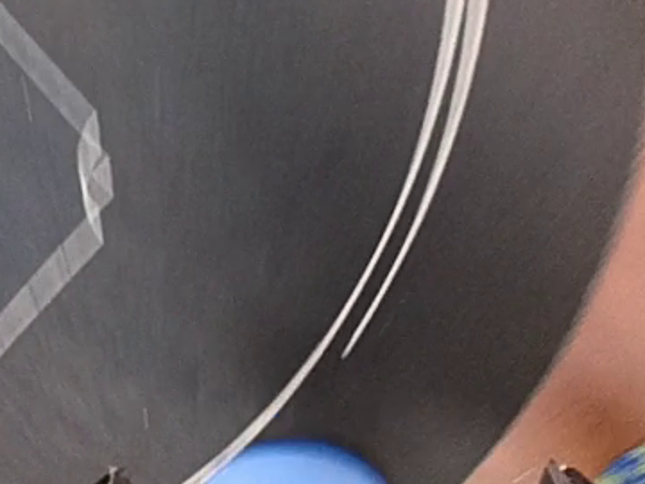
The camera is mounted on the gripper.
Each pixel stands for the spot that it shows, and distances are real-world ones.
Input: Measure how far point x=464, y=422 and point x=382, y=291 are from each other.
Output: About 0.041m.
Input: Where along the depth axis is point x=452, y=176, counting from the camera?
Output: About 0.129m.
Input: what is distance of point x=203, y=101 to the camera
Output: About 0.124m.
Input: Depth estimate for point x=138, y=156, please.
Output: About 0.126m.
